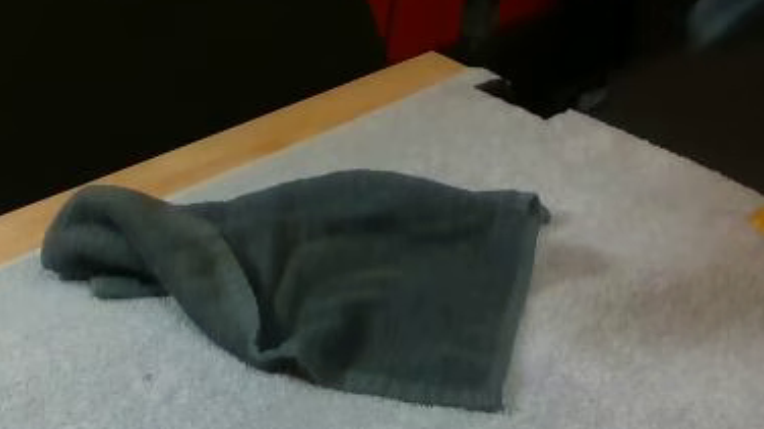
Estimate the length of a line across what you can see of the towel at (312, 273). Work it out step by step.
True size: about 27.1 cm
Edges: (46, 233), (521, 305)
Size in pixels = sqrt((521 - 46)^2 + (305 - 233)^2) = 480 px
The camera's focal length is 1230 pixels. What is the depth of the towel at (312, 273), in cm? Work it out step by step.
Depth = focal length * true size / size in pixels = 1230 * 27.1 / 480 = 69.4 cm
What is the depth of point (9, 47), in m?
1.045
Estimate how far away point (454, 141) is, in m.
0.835
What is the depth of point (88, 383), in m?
0.625
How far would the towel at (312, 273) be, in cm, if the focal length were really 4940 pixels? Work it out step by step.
Depth = focal length * true size / size in pixels = 4940 * 27.1 / 480 = 278.9 cm
